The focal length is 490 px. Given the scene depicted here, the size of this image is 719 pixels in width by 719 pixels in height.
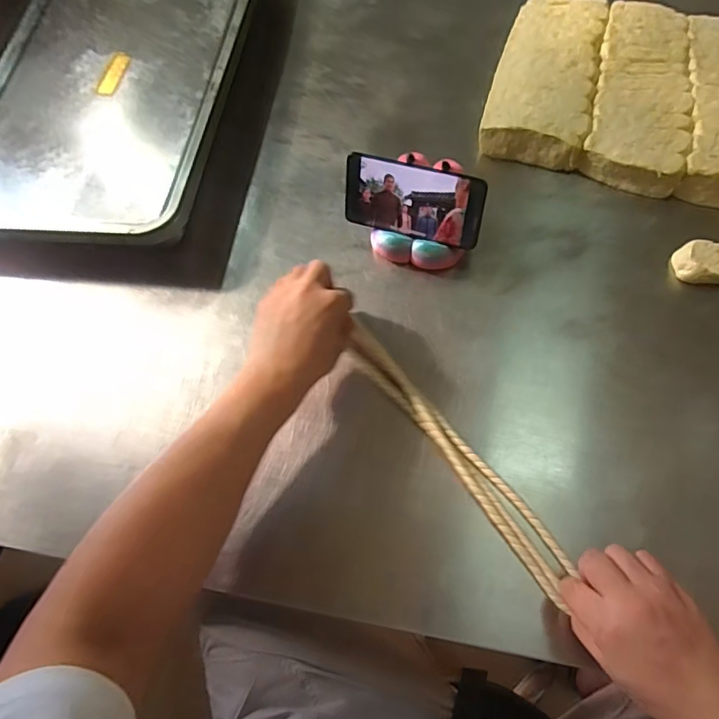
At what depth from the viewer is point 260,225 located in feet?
2.151

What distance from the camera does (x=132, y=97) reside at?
2.605 ft

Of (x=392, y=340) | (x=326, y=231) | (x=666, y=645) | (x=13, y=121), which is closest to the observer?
(x=666, y=645)

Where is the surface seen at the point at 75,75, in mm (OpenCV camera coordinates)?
(-409, -414, 841)

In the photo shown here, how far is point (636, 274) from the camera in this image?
0.552m

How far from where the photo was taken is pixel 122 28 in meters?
0.867

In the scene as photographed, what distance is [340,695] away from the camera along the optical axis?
484 mm

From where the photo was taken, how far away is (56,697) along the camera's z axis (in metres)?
0.281

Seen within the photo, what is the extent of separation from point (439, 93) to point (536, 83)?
135 mm

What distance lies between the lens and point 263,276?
2.034 ft

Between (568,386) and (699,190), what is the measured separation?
1.028 ft

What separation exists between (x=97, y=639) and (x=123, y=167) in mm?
620

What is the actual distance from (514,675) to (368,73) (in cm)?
99.7

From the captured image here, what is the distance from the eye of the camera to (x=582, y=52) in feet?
2.120

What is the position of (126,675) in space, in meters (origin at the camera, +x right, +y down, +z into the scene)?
(-0.152, 0.213, 0.334)

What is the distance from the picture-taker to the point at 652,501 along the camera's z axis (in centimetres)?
44.8

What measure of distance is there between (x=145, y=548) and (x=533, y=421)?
0.363 metres

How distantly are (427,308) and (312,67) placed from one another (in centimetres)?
44.8

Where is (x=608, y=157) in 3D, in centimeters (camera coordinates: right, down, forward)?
(31.0, -24.5, 58.9)

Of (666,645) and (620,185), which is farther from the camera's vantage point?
(620,185)

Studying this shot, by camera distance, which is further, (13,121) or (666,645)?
(13,121)

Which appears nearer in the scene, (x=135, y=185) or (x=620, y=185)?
(x=620, y=185)

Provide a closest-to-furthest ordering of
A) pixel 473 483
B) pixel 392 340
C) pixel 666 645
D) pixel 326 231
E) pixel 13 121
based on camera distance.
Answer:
pixel 666 645 → pixel 473 483 → pixel 392 340 → pixel 326 231 → pixel 13 121
